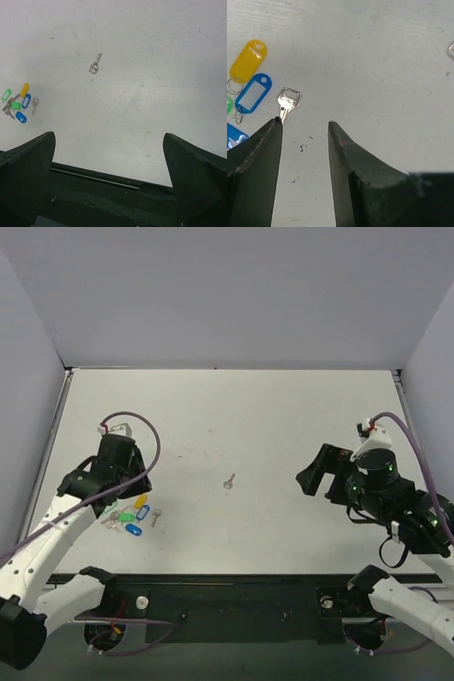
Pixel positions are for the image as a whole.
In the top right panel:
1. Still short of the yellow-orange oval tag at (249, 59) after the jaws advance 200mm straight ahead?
no
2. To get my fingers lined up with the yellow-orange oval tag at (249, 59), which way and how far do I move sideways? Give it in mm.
left: 60mm
